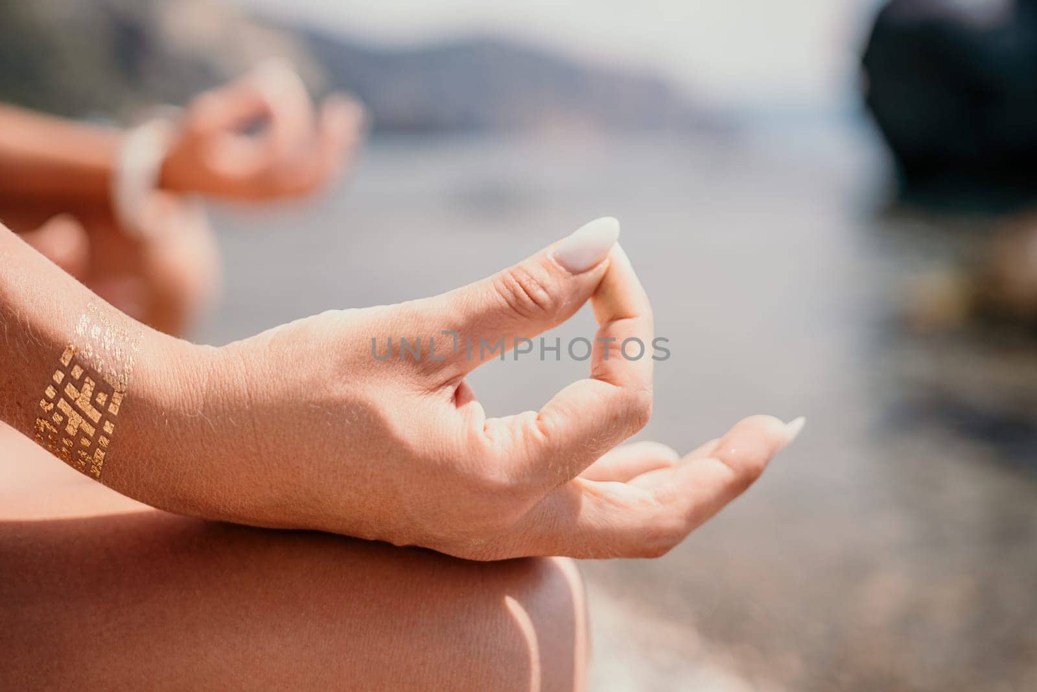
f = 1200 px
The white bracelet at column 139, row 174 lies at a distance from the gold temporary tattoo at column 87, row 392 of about sixteen inches.
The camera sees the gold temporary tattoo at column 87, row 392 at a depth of twelve inches.
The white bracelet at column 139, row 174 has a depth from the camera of twenty-seven inches.
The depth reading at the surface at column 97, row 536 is thirteen inches.
